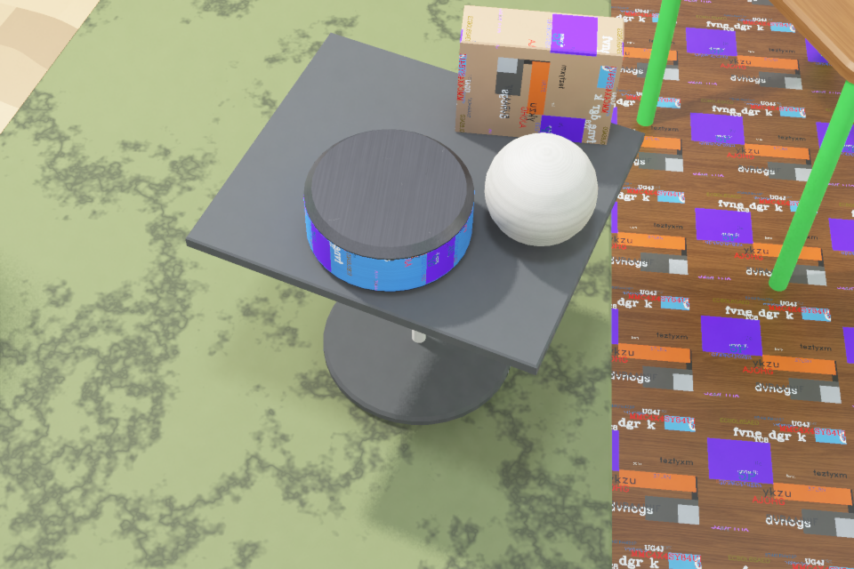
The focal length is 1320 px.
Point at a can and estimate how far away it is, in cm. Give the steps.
Pixel: (389, 210)
Edges: (305, 210), (472, 210)
Size in the image = 472 − 305 = 167 px
True size ≈ 8.2 cm
Distance from the camera = focal length × true size / size in the image = 1320 × 8.2 / 167 = 64.8 cm
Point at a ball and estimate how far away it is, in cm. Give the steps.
Pixel: (541, 189)
Edges: (485, 189), (597, 189)
Size in the image = 597 − 485 = 112 px
True size ≈ 5.5 cm
Distance from the camera = focal length × true size / size in the image = 1320 × 5.5 / 112 = 64.8 cm
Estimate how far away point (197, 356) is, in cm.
81.4
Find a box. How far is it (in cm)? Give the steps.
Pixel: (538, 73)
Edges: (458, 68), (617, 81)
Size in the image = √((617 − 458)² + (81 − 68)²) = 160 px
True size ≈ 8.2 cm
Distance from the camera = focal length × true size / size in the image = 1320 × 8.2 / 160 = 67.6 cm
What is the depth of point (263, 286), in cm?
84.7
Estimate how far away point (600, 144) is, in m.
0.720
